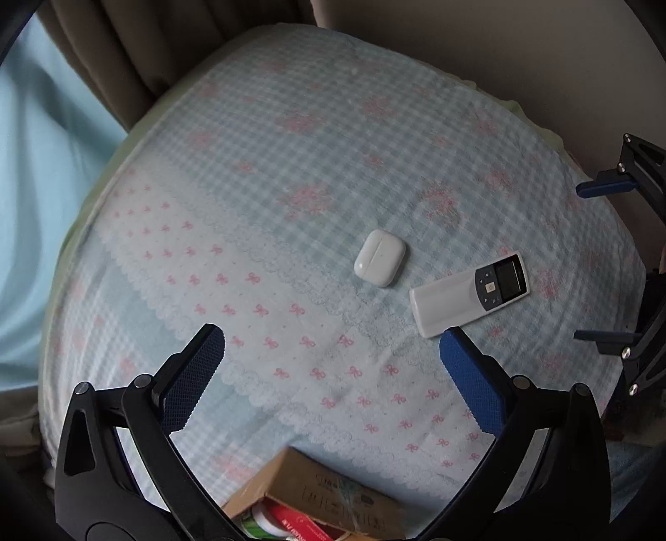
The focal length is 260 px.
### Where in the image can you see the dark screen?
(x=510, y=278)

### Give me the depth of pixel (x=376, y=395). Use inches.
9.9

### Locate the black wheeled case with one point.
Not visible

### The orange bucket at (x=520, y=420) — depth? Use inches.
Not in view

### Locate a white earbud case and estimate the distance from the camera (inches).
(x=380, y=258), 10.4 in

